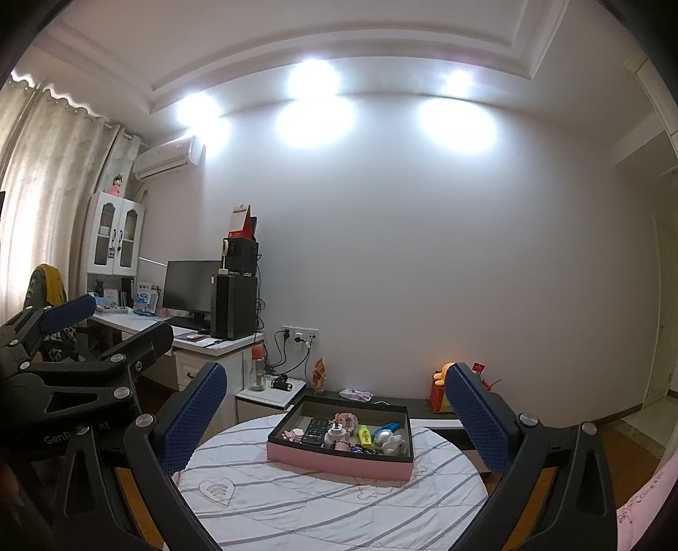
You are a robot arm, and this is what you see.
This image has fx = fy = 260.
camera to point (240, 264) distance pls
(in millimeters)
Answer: 1440 millimeters
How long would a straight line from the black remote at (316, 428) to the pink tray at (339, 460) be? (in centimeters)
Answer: 13.3 centimeters
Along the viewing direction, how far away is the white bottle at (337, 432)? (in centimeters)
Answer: 48.3 centimeters
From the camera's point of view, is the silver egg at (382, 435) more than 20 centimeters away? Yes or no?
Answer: yes
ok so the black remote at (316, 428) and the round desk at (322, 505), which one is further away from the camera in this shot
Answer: the black remote
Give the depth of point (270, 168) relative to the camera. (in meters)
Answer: 1.708 meters
